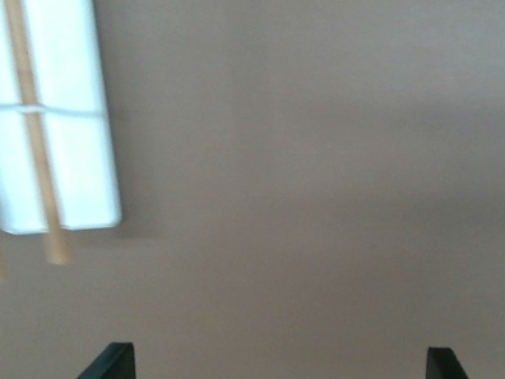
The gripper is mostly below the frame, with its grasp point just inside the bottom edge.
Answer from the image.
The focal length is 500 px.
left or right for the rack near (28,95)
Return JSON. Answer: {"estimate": "left"}
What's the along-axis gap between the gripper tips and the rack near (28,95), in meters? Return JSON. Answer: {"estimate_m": 0.200}
